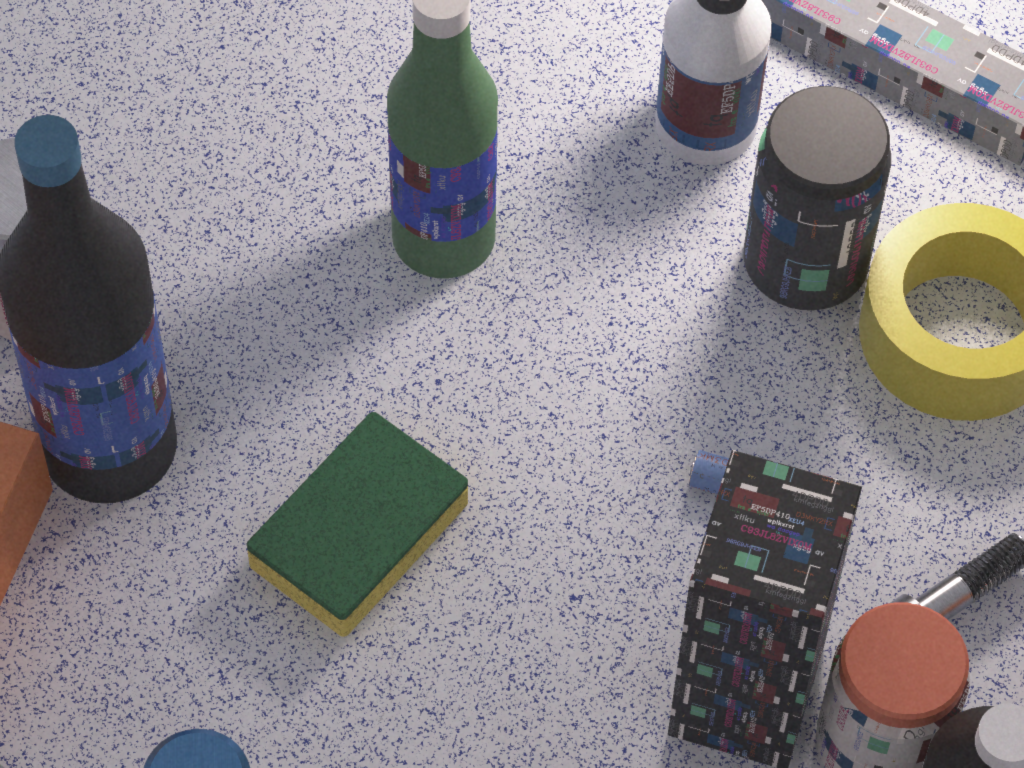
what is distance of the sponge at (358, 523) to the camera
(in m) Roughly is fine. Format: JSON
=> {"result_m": 1.7}
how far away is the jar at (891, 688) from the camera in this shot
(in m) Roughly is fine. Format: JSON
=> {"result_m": 1.6}
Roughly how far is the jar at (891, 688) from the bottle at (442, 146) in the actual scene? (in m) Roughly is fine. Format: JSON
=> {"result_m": 0.4}
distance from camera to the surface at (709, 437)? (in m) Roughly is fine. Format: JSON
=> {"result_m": 1.8}
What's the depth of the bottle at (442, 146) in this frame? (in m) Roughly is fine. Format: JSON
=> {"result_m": 1.7}
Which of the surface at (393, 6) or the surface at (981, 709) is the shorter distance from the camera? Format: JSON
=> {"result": "surface at (981, 709)"}
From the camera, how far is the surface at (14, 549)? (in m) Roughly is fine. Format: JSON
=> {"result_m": 1.7}
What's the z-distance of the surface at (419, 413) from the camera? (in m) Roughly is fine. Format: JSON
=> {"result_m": 1.8}
